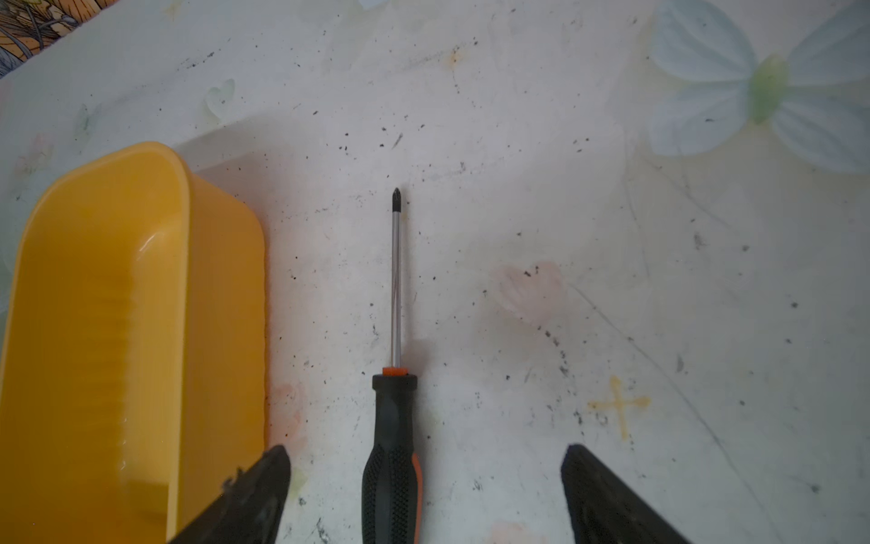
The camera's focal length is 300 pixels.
Give me the range from the camera to the screwdriver located at (391, 474). In centimeters, please. Format: JSON
Answer:
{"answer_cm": 14.7}
To aim at the screwdriver located at (391, 474), where should the TCP go, across and up or down? In centimeters, please. Format: JSON Use signs: + is right and up.
Answer:
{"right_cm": -1.9, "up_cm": -5.6}
